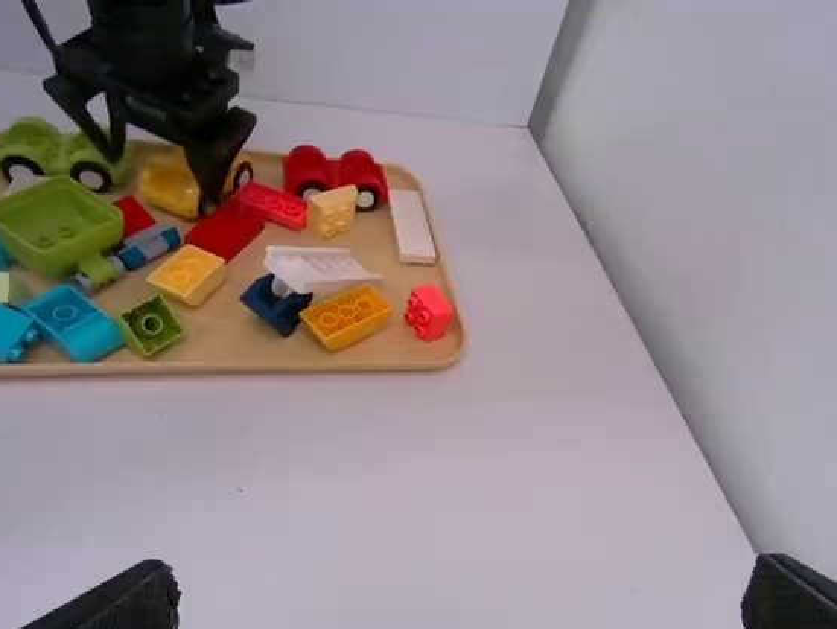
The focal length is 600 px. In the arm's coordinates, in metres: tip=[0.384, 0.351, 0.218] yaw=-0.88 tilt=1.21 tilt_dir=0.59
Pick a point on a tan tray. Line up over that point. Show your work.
Tan tray: at (227, 341)
Spot straight below the gripper: below the image
Offset right in the image ~ -0.114 m
Offset up in the image ~ 0.269 m
Image right, in the arm's axes = (cos(yaw), sin(yaw)) = (cos(-0.88), sin(-0.88)) = (0.637, -0.771)
Image up, in the arm's axes = (-sin(yaw), cos(yaw)) = (0.771, 0.637)
Move = offset right * image right + offset up * image up = -0.114 * (0.637, -0.771) + 0.269 * (0.771, 0.637) = (0.135, 0.259) m
New position = tip + move = (0.384, 0.351) + (0.135, 0.259) = (0.519, 0.610) m
Distance to move = sqrt(0.135**2 + 0.259**2) = 0.292 m
Lined up before the move (within 0.02 m)? 0.292 >= 0.02, so no
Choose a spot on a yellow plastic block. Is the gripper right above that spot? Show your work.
Yellow plastic block: at (356, 312)
Spot straight below the gripper: below the image
Offset right in the image ~ -0.026 m
Offset up in the image ~ 0.301 m
Image right, in the arm's axes = (cos(yaw), sin(yaw)) = (cos(-0.88), sin(-0.88)) = (0.637, -0.771)
Image up, in the arm's axes = (-sin(yaw), cos(yaw)) = (0.771, 0.637)
Move = offset right * image right + offset up * image up = -0.026 * (0.637, -0.771) + 0.301 * (0.771, 0.637) = (0.216, 0.212) m
New position = tip + move = (0.384, 0.351) + (0.216, 0.212) = (0.600, 0.563) m
Distance to move = sqrt(0.216**2 + 0.212**2) = 0.303 m
Lined up (within 0.02 m)? 0.303 >= 0.02, so no
